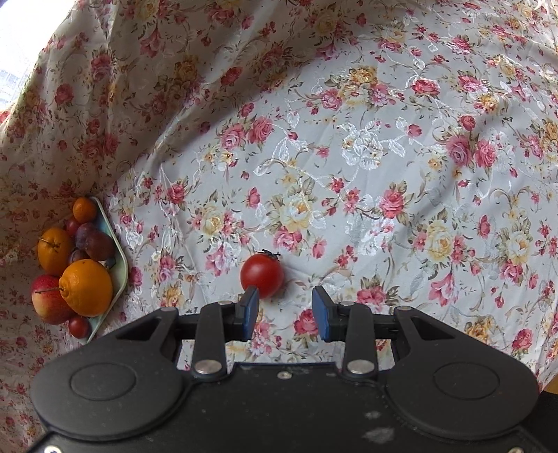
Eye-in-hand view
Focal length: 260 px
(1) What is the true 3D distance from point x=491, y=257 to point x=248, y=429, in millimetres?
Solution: around 214 millimetres
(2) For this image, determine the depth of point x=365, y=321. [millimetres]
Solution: around 79 millimetres
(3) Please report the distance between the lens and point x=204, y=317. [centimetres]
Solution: around 8 centimetres
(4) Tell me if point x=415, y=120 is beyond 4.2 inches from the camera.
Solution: yes
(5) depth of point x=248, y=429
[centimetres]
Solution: around 4 centimetres
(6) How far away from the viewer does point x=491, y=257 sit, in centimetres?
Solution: around 16 centimetres
